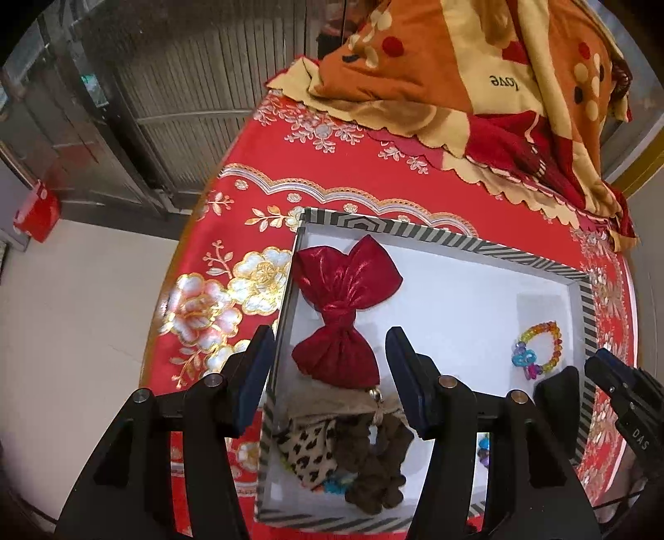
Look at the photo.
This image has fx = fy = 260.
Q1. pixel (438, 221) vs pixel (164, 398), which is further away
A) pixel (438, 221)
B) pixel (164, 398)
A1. A)

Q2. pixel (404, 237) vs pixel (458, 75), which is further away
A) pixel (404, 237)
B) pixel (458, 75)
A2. B)

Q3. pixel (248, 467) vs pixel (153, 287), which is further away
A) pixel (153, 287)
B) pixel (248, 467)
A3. A)

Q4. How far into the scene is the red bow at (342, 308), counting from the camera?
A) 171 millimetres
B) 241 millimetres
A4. A)

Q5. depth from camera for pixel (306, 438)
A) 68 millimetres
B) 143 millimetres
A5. B)

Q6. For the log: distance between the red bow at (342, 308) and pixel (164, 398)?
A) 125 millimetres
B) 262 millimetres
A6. A)

